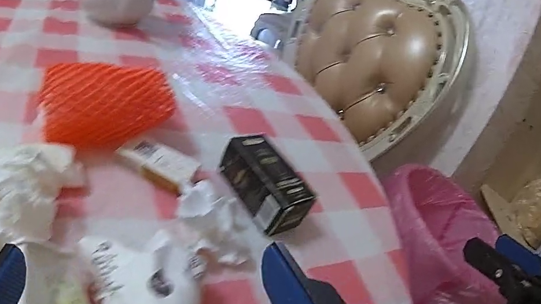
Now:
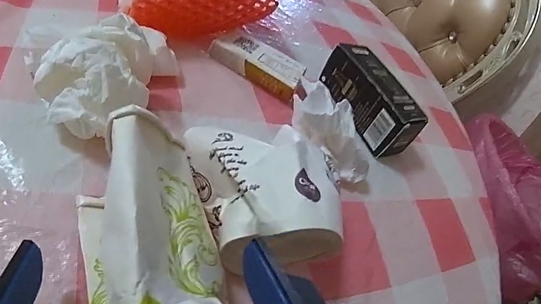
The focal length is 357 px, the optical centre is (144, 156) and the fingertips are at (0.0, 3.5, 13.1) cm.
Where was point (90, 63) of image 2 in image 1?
[5, 192]
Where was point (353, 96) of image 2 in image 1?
[245, 185]
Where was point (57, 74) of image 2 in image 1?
out of view
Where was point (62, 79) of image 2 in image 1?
out of view
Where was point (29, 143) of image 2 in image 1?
out of view
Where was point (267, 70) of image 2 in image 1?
[162, 173]
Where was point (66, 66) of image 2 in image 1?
out of view
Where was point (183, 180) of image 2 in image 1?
[70, 282]
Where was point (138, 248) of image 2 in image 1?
out of view
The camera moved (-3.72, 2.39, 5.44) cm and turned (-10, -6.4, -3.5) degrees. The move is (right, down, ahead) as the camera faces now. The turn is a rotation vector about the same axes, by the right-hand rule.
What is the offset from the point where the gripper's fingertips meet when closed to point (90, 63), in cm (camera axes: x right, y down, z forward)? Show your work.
Same point in image 1: (5, 192)
Lens distortion: too large to triangulate
Estimated depth ≈ 16.1 cm
Right of the camera = (x − centre x) × depth ÷ focal length = (90 − 144) × 16.1 ÷ 357 = -2.4 cm
Down from the camera = (y − centre y) × depth ÷ focal length = (63 − 156) × 16.1 ÷ 357 = -4.2 cm
Offset = (right, down, depth) − fingertips = (-2.4, -4.2, 16.1) − (0.0, 3.5, 13.1) = (-2.4, -7.7, 3.0) cm
Between the fingers? no
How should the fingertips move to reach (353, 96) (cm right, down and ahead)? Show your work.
Same point in image 1: (245, 185)
Lens distortion: too large to triangulate
Estimated depth ≈ 23.0 cm
Right of the camera ≈ 15.5 cm
Down from the camera ≈ -4.4 cm
Offset = (right, down, depth) − fingertips = (15.5, -4.4, 23.0) − (0.0, 3.5, 13.1) = (15.5, -7.9, 9.9) cm
Between the fingers? no
